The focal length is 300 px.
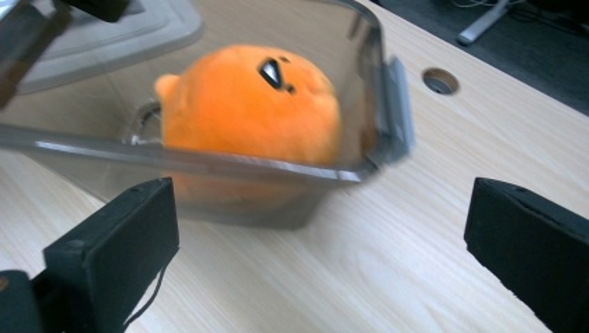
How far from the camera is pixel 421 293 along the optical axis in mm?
250

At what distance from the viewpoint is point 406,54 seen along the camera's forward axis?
0.409 meters

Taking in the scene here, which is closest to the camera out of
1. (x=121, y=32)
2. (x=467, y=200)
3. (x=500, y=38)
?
(x=467, y=200)

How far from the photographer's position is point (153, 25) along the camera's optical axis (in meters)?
0.376

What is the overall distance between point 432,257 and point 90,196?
11.95 inches

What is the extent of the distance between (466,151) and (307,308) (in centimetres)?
24.0

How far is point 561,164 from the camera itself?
0.337m

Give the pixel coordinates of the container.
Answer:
[209,163]

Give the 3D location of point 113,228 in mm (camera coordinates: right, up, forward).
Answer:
(-36, -12, 60)

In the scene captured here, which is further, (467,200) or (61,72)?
(61,72)

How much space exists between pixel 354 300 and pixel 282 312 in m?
0.059

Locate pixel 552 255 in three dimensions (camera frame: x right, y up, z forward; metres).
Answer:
(0.054, -0.019, 0.063)

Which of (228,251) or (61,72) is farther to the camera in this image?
(61,72)

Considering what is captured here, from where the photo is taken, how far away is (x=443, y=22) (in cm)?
156.3

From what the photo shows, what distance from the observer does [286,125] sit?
18.9 cm

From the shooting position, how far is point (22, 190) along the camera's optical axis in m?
0.259

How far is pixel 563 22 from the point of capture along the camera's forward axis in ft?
5.550

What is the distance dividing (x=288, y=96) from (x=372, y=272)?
16.4 centimetres
